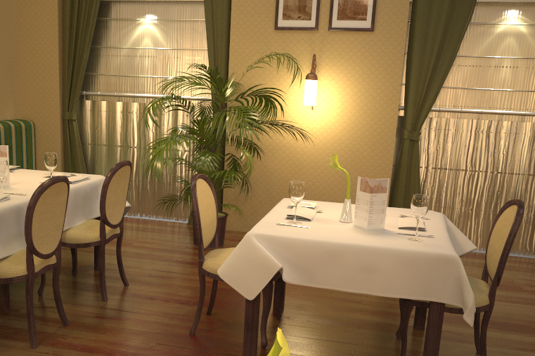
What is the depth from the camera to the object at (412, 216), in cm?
369.0
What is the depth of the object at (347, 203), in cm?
351.0
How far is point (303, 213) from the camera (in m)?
3.605
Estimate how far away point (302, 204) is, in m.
3.871
